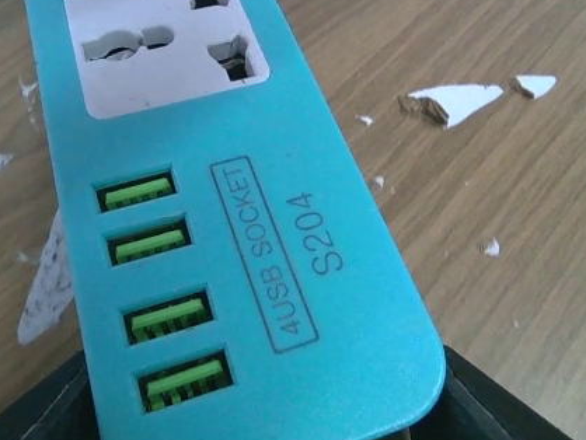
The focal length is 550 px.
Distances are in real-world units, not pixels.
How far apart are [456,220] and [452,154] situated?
0.018 m

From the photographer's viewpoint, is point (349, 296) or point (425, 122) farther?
point (425, 122)

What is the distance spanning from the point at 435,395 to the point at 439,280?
45 millimetres

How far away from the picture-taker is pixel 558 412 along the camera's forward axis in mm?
109

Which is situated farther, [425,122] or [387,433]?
[425,122]

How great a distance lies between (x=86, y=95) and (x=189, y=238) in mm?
34

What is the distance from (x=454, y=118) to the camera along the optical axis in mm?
140

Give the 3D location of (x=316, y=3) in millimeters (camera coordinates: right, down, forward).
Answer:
(7, -62, 154)

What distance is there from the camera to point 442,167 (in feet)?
0.434

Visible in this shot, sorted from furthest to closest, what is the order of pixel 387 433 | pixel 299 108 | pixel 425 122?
pixel 425 122 > pixel 299 108 > pixel 387 433

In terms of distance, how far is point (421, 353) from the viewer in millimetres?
79

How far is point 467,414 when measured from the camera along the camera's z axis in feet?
0.236

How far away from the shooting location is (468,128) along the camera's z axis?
0.139 meters

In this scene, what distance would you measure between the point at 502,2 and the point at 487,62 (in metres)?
0.027

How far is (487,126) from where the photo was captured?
0.140 meters

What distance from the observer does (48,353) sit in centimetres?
10.3

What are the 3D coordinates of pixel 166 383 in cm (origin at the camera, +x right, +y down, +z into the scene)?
(-1.7, 2.2, 7.5)

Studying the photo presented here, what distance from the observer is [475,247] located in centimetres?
12.4

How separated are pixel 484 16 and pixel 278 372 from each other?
0.421 ft

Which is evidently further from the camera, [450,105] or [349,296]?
[450,105]

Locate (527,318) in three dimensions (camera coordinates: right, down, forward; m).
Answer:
(0.048, 0.020, 0.117)

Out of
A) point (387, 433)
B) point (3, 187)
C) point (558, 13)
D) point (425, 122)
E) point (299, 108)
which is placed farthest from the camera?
point (558, 13)
